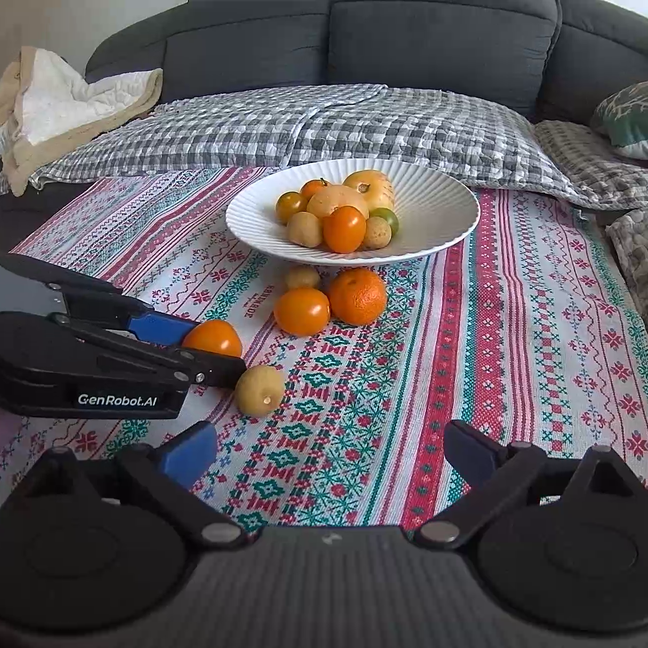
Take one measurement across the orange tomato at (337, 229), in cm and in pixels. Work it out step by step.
Physical size ≈ 3.2 cm
Opposite edges: (322, 229), (366, 229)
Size in the image = 366 − 322 = 44 px
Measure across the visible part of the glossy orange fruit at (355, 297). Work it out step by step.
Physical size ≈ 3.6 cm
Opposite edges: (330, 302), (386, 291)
Size in the image = √((386 − 330)² + (302 − 291)²) = 57 px
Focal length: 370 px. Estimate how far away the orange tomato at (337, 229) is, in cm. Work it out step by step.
Depth = focal length × physical size / size in the image = 370 × 3.2 / 44 = 26.9 cm
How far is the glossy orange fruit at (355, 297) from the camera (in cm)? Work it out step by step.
Depth = focal length × physical size / size in the image = 370 × 3.6 / 57 = 23.4 cm
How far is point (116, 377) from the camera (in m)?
0.115
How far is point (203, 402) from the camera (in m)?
0.206
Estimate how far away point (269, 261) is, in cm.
30.5
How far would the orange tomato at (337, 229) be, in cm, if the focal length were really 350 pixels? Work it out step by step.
Depth = focal length × physical size / size in the image = 350 × 3.2 / 44 = 25.5 cm
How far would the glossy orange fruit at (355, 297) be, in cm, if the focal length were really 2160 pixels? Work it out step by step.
Depth = focal length × physical size / size in the image = 2160 × 3.6 / 57 = 136.4 cm
